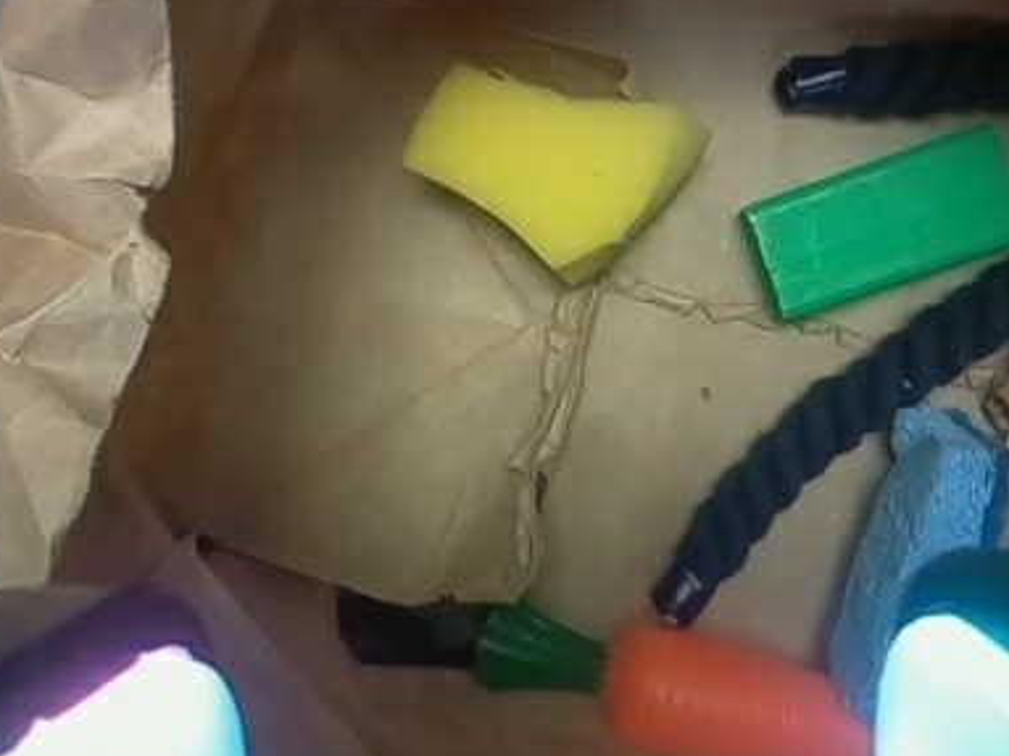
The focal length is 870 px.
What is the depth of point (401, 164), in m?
0.224
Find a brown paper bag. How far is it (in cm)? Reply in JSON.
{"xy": [301, 364], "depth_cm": 22.9}
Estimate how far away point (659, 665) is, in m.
0.200
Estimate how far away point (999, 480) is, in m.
0.187
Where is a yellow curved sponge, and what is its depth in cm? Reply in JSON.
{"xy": [570, 172], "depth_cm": 18.6}
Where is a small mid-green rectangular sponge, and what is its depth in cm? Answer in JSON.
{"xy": [894, 219], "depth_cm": 20.1}
